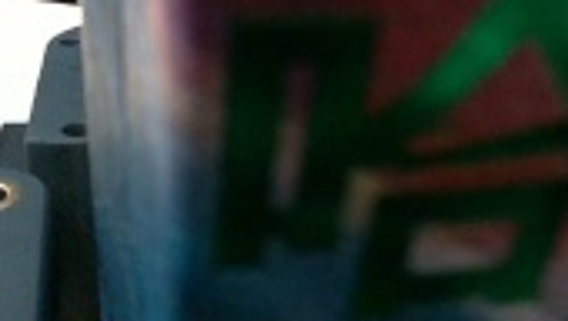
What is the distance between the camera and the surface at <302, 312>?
Around 5.0 cm
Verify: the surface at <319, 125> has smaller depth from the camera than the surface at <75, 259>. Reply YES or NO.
YES
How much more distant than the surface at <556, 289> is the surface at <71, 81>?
Around 4.6 cm
